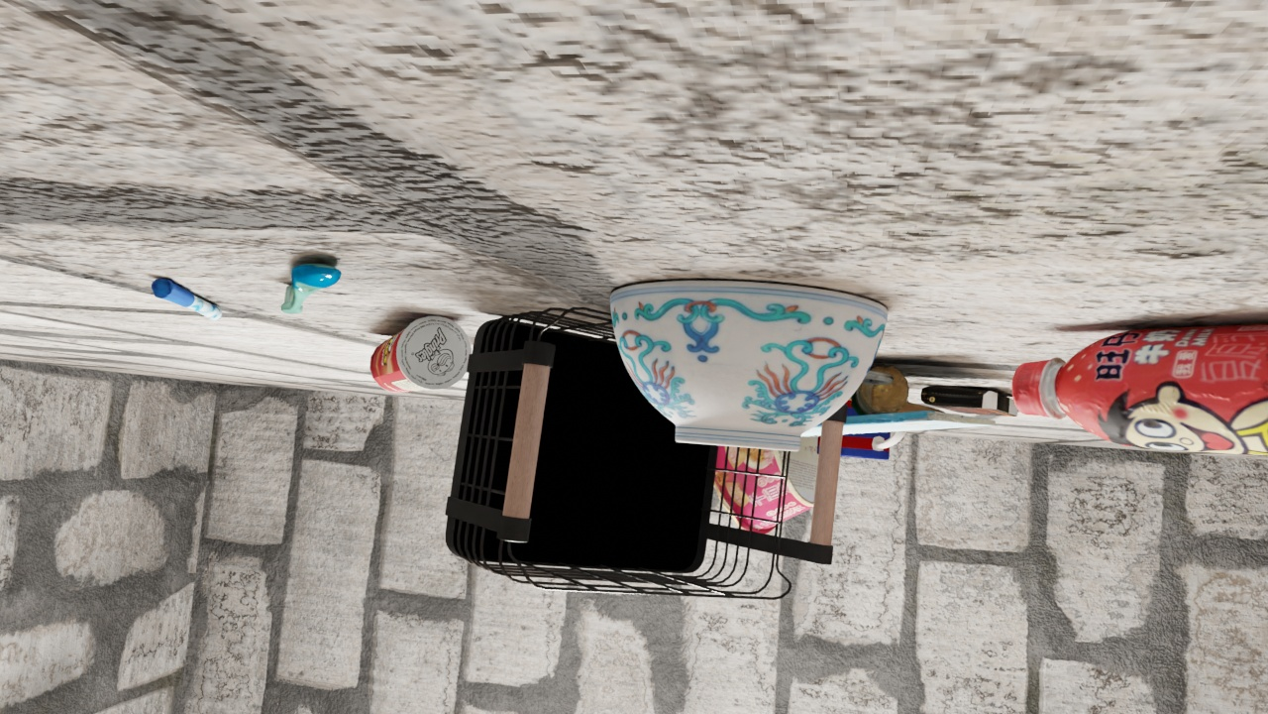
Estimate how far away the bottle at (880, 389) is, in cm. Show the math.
Edge pixels: (854, 394), (908, 394)
Real size across the line of sight: about 4.7 cm
Size in pixels = 908 - 854 = 54 px
Focal length: about 910 px
Distance = focal length * real size / size in pixels = 910 * 4.7 / 54 = 79.2 cm
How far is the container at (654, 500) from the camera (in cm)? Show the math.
Edge pixels: (454, 458), (841, 458)
Real size across the line of sight: about 25.4 cm
Size in pixels = 841 - 454 = 387 px
Distance = focal length * real size / size in pixels = 910 * 25.4 / 387 = 59.7 cm
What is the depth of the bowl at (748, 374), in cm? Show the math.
Edge pixels: (610, 316), (883, 334)
Real size across the line of sight: about 14.3 cm
Size in pixels = sqrt((883 - 610)^2 + (334 - 316)^2) = 274 px
Distance = focal length * real size / size in pixels = 910 * 14.3 / 274 = 47.5 cm
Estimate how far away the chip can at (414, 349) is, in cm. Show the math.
Edge pixels: (372, 354), (469, 354)
Real size across the line of sight: about 7.8 cm
Size in pixels = 469 - 372 = 97 px
Distance = focal length * real size / size in pixels = 910 * 7.8 / 97 = 73.2 cm
